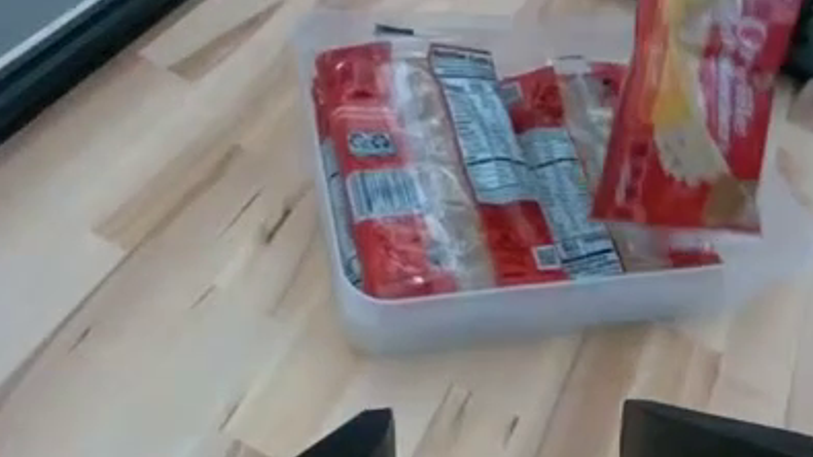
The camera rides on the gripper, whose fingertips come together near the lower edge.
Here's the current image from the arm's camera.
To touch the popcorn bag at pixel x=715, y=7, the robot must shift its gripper 12.1 cm right, 8.8 cm up and 25.9 cm forward.
